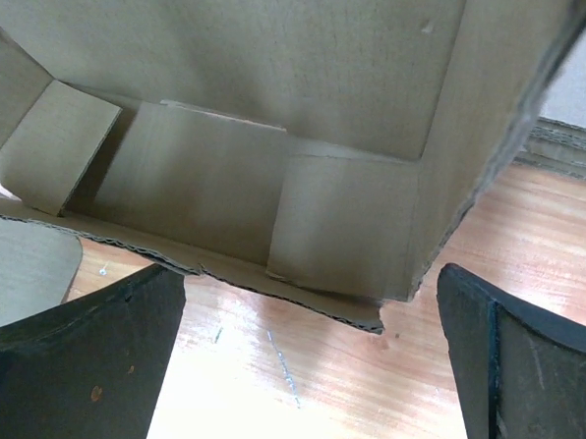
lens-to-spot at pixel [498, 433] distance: 91 millimetres
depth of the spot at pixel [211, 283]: 194 millimetres
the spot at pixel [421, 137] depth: 152 millimetres
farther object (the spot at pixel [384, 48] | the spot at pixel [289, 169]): the spot at pixel [289, 169]
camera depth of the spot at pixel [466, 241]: 169 millimetres
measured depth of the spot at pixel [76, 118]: 202 millimetres
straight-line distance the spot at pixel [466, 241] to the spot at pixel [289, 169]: 81 millimetres
